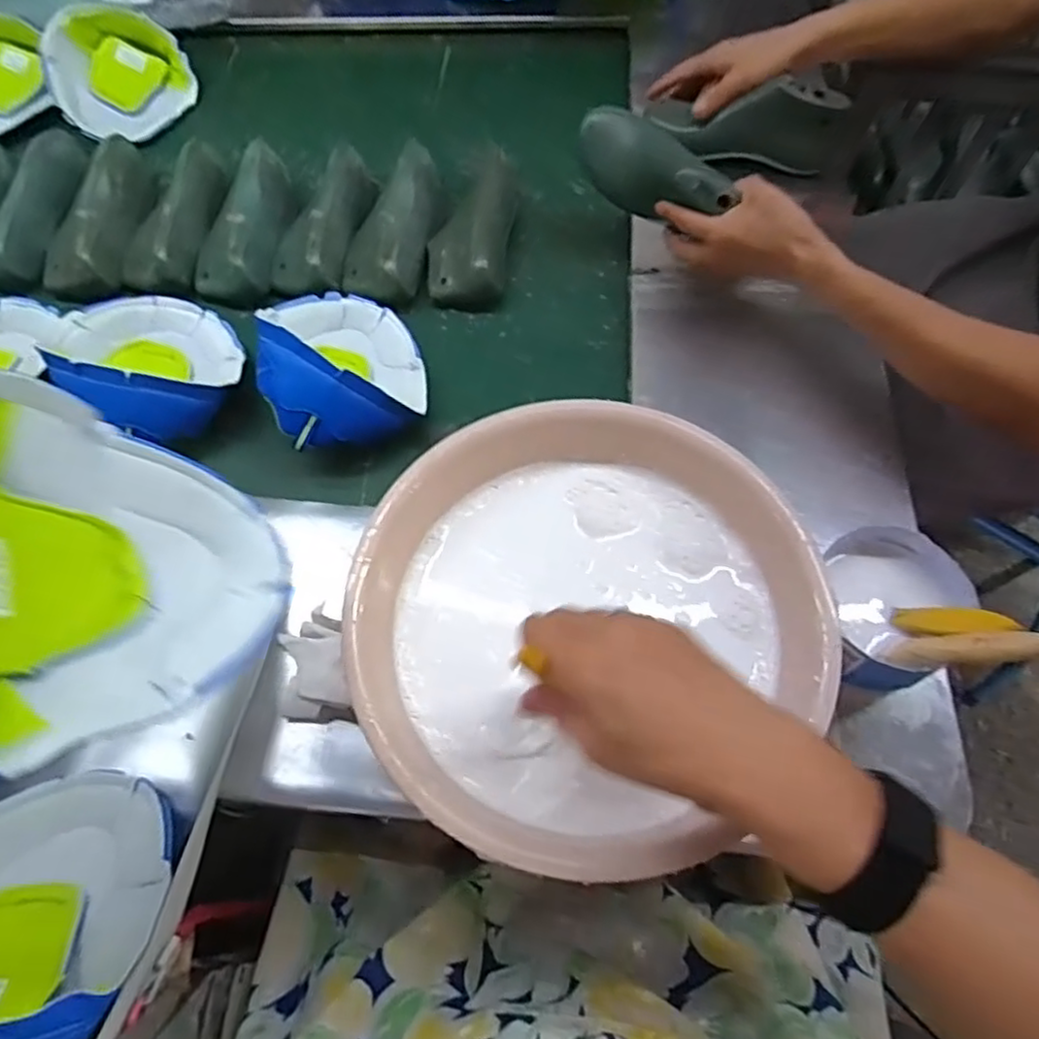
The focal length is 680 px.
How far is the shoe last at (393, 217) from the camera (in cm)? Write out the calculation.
Edge pixels: (423, 145), (373, 300)
Actual size ≈ 18.7 cm
Size in pixels = √((423 - 373)² + (300 - 145)²) = 163 px
Depth = focal length × actual size / size in pixels = 680 × 18.7 / 163 = 78.0 cm
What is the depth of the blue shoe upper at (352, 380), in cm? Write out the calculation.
Edge pixels: (255, 370), (426, 370)
Actual size ≈ 16.6 cm
Size in pixels = 426 - 255 = 171 px
Depth = focal length × actual size / size in pixels = 680 × 16.6 / 171 = 66.0 cm
